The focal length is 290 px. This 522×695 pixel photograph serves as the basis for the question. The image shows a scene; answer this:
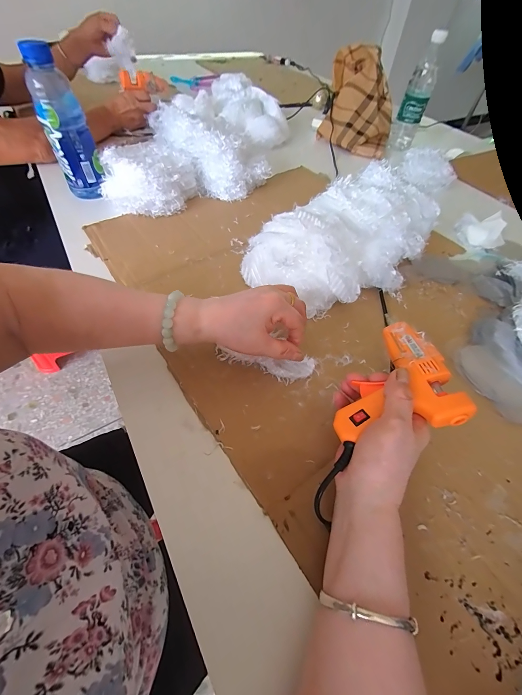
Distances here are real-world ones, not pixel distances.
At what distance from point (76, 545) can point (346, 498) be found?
0.212m

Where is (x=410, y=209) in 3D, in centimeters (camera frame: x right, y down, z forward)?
(22.9, -21.2, 43.9)

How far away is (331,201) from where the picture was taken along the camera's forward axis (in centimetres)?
47.4

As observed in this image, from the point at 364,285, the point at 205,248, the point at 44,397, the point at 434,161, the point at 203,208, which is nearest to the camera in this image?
the point at 364,285

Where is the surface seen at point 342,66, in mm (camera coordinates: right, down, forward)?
(235, -814, 830)

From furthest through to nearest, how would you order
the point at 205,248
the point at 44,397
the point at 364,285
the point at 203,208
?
the point at 44,397, the point at 203,208, the point at 205,248, the point at 364,285

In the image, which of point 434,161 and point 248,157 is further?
point 434,161

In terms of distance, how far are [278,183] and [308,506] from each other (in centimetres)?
64.3

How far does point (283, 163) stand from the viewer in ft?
3.012

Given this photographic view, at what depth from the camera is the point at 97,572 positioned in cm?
21.9

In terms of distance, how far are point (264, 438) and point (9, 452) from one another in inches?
8.02

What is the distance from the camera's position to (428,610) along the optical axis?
0.739 feet

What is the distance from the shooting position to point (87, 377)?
122.9 cm

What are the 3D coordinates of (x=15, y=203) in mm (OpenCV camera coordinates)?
(-685, -403, 799)

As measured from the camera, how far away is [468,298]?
449 mm

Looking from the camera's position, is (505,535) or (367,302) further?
(367,302)

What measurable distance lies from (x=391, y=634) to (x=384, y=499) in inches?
2.93

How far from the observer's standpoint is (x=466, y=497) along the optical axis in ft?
0.902

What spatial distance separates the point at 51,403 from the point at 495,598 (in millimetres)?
1373

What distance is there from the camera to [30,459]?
209 mm

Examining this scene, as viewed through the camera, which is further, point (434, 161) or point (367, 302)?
point (434, 161)

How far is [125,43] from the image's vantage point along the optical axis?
80.4 cm

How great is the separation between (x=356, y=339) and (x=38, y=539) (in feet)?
1.207
